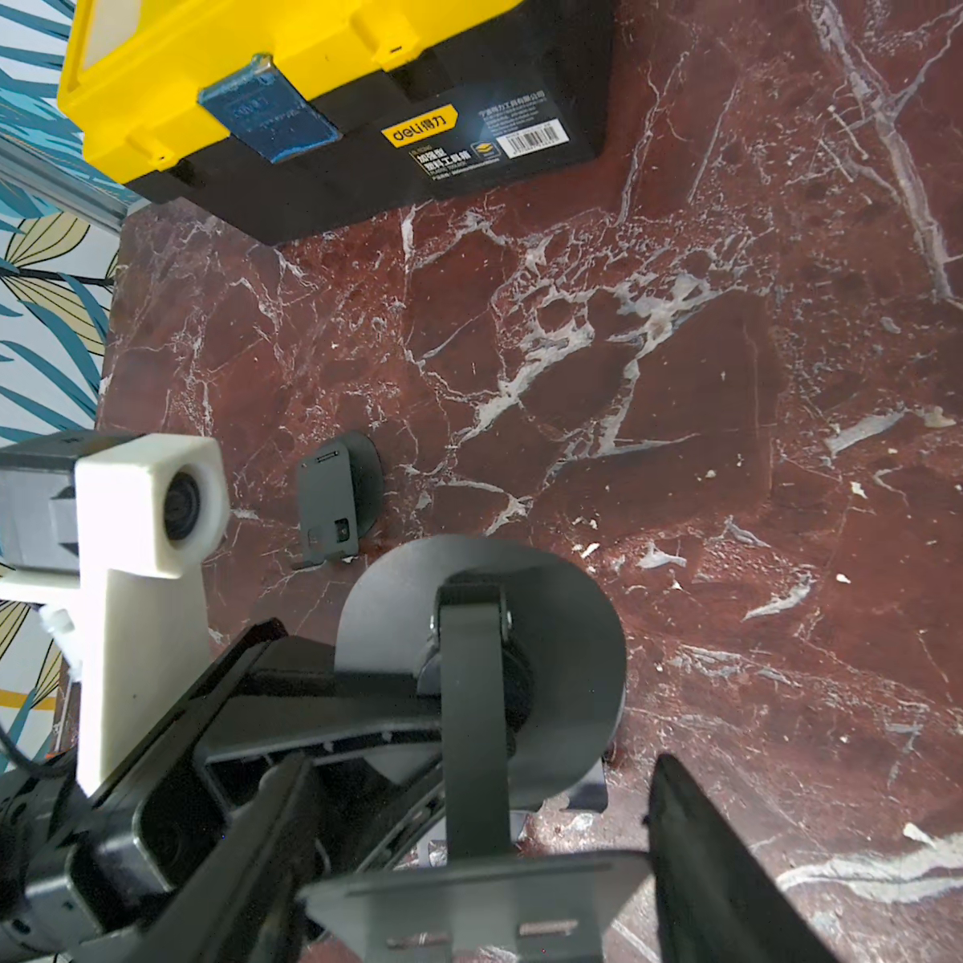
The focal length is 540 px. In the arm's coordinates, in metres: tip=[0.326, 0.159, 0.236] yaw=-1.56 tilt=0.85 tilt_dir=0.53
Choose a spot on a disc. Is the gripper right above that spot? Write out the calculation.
Disc: pixel (562, 635)
Going straight down, the gripper lands at: (594, 725)
Offset right in the image ≈ -0.004 m
Offset up in the image ≈ 0.022 m
Image right, in the arm's axes = (cos(yaw), sin(yaw)) = (cos(-1.56), sin(-1.56)) = (0.011, -1.000)
Image up, in the arm's axes = (-sin(yaw), cos(yaw)) = (1.000, 0.011)
Move = offset right × image right + offset up × image up = -0.004 × (0.011, -1.000) + 0.022 × (1.000, 0.011) = (0.022, 0.004) m
Goal = tip + move = (0.326, 0.159) + (0.022, 0.004) = (0.348, 0.163) m
Length of the move = √(0.022² + 0.004²) = 0.022 m
Lined up (within 0.02 m)? 0.022 ≥ 0.02, so no
